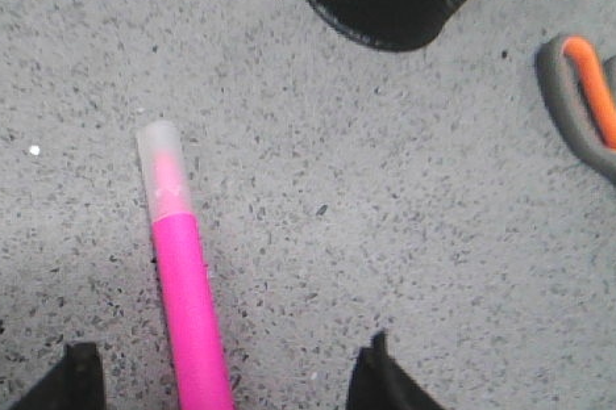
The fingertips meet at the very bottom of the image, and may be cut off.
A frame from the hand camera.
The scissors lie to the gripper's right.
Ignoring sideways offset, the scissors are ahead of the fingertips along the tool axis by 20.2 centimeters.
